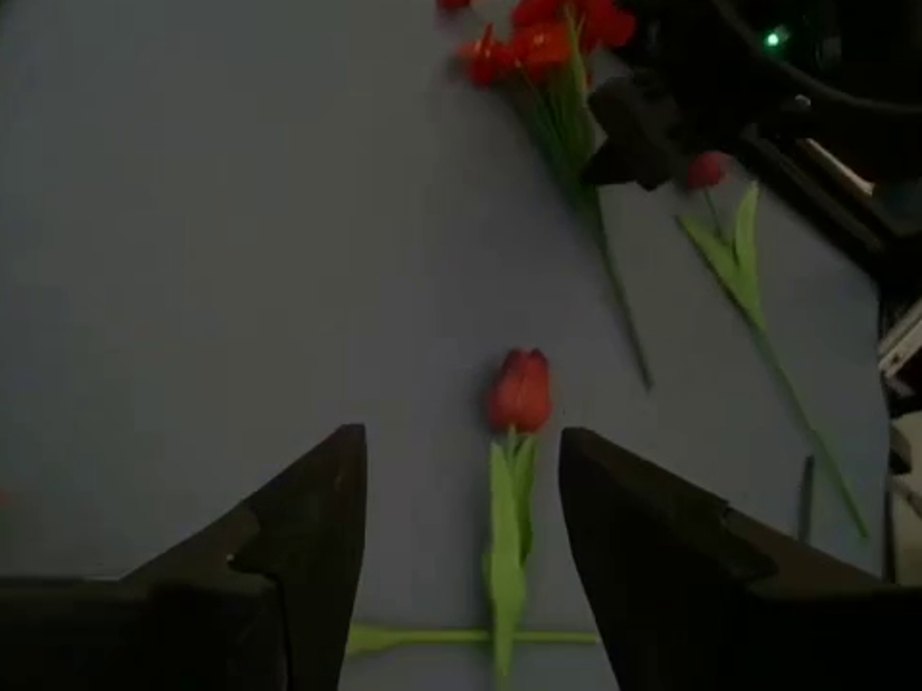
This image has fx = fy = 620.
Operator: Tool tip moves 5 inches along its heading. Still short of the single red bud seen at x=521, y=390 afterwards?
Robot: yes
